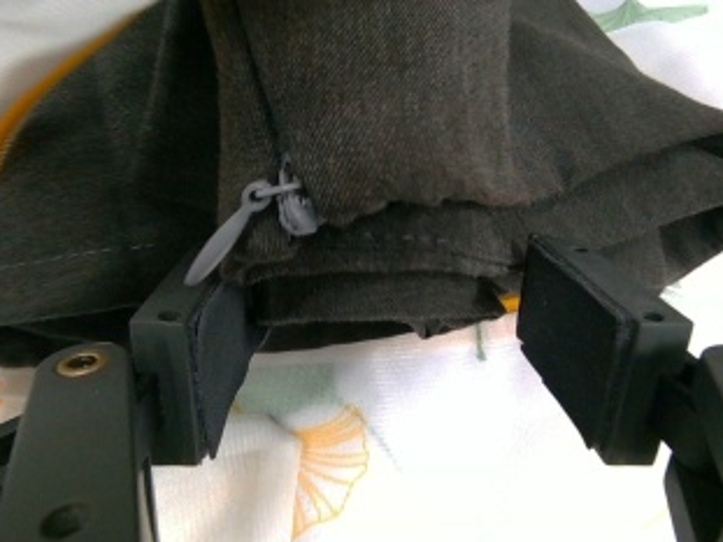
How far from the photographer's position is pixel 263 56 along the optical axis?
3.04 inches

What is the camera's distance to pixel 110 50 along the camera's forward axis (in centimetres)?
11.4

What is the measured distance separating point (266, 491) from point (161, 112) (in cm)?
9.6

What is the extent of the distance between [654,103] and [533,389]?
9.5 centimetres

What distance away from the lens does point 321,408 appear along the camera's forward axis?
5.60 inches

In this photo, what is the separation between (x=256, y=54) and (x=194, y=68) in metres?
0.03

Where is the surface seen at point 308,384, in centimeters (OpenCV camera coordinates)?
(-1.5, 3.2, 14.1)

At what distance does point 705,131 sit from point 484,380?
0.09 m

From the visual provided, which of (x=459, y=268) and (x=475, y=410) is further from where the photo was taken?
(x=475, y=410)

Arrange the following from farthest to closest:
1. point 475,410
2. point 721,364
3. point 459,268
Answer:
point 475,410 → point 459,268 → point 721,364

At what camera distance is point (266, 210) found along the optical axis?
8.2 cm

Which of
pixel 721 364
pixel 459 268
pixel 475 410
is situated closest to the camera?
pixel 721 364

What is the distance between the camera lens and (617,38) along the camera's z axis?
22.4 centimetres

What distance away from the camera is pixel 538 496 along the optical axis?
16.0 centimetres

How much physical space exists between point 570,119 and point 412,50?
50mm

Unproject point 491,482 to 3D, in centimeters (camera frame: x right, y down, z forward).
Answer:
(4.0, 6.6, 15.7)

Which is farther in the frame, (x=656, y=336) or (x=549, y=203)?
(x=549, y=203)

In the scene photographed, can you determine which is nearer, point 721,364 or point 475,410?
point 721,364

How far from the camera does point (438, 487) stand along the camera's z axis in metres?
0.15

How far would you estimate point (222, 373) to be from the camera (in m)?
0.09

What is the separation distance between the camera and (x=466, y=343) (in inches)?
6.49

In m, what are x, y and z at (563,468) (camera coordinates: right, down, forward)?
(0.066, 0.065, 0.165)

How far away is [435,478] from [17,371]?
0.11 metres
